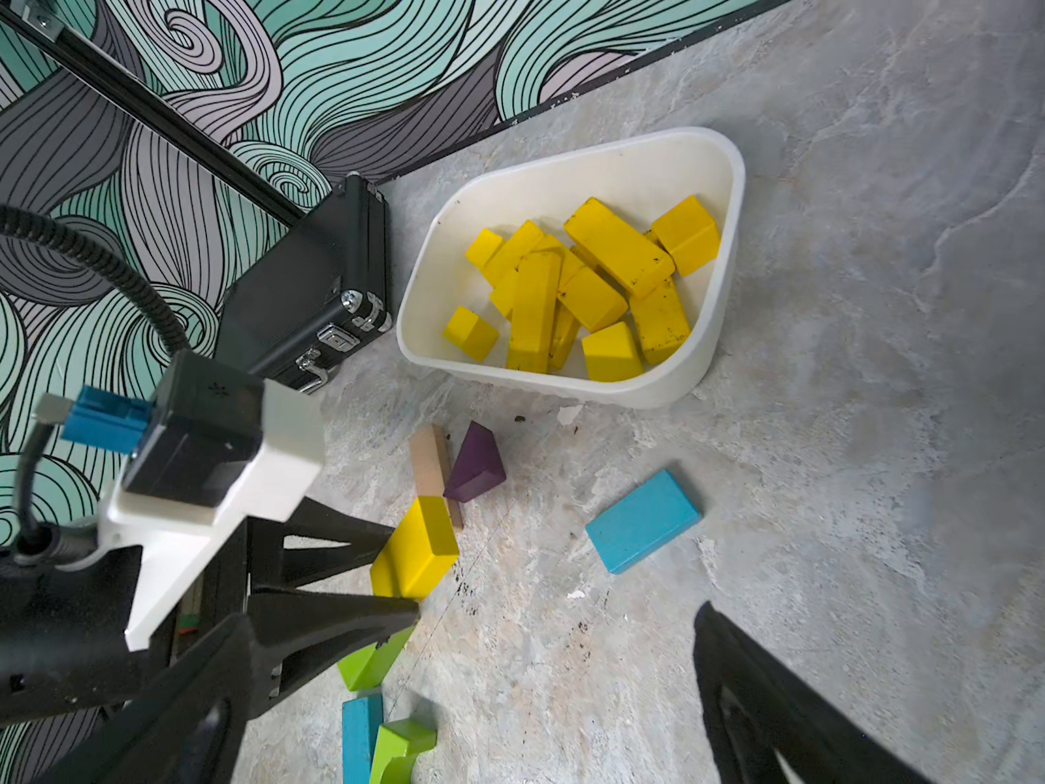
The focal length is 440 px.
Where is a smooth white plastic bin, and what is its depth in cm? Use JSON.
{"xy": [645, 172], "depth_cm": 30.2}
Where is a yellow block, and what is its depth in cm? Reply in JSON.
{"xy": [419, 553], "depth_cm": 19.7}
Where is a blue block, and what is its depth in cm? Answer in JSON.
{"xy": [654, 513], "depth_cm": 25.2}
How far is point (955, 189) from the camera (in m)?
0.233
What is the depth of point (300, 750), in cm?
36.3
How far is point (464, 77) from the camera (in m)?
0.497
